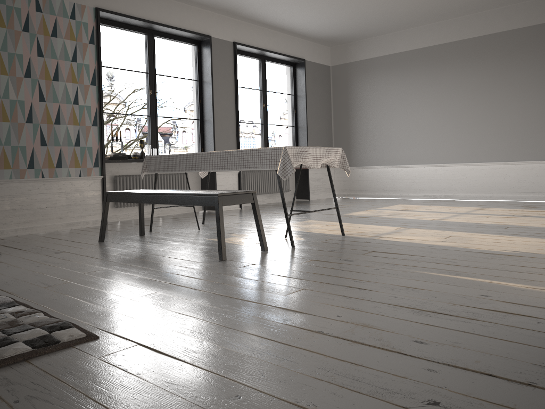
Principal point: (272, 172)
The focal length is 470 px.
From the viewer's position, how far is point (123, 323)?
1.93 m

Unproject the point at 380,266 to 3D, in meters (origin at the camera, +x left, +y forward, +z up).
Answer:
(-0.66, 2.88, -0.57)

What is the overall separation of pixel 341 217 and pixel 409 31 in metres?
4.33

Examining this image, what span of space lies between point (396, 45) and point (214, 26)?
3395mm

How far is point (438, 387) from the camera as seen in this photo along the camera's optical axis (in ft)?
4.27

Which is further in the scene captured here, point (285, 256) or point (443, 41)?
point (443, 41)

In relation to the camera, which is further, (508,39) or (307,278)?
(508,39)

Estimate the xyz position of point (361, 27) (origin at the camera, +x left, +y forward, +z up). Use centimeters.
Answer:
(-154, 813, 250)

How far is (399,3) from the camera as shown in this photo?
6.98 m

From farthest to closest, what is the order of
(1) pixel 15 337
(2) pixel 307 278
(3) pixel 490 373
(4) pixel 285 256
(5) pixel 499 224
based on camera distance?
(5) pixel 499 224 → (4) pixel 285 256 → (2) pixel 307 278 → (1) pixel 15 337 → (3) pixel 490 373

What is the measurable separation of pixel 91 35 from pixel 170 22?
123 centimetres

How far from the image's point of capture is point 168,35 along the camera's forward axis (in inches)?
265

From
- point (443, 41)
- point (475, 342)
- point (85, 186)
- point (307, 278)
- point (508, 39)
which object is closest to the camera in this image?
point (475, 342)

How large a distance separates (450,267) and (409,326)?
3.66 ft

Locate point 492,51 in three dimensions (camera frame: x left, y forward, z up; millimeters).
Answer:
(-3464, 7412, 1894)

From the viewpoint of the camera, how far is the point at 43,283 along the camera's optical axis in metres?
2.73

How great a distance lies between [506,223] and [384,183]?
4133mm

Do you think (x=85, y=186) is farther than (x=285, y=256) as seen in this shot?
Yes

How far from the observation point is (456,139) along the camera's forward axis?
308 inches

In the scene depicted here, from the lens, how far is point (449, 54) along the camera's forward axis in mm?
7857

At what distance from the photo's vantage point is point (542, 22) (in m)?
6.95

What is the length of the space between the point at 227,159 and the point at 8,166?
2534 millimetres

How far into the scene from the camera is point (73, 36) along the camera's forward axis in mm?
5468
